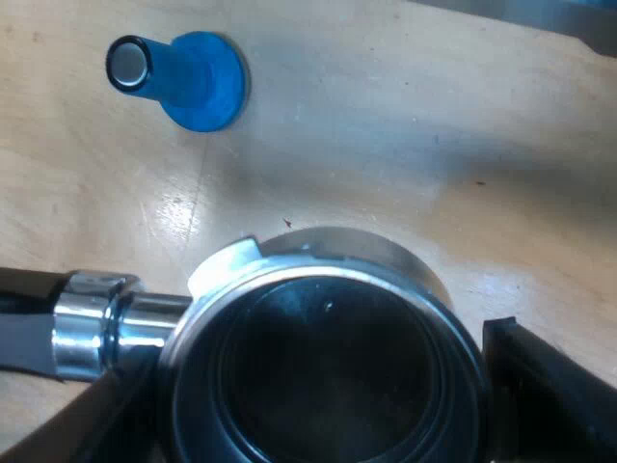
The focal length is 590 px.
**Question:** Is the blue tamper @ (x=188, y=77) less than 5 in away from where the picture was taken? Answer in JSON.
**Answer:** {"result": false}

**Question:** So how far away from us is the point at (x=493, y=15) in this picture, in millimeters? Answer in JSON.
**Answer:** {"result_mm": 267}

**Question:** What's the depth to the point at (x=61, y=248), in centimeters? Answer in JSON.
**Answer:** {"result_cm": 36.4}

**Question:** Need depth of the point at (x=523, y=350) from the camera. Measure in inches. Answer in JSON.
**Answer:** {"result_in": 3.7}

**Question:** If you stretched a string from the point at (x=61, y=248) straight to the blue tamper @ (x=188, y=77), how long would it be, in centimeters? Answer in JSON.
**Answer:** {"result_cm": 15.3}

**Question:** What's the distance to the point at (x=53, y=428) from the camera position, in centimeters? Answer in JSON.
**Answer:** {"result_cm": 7.7}

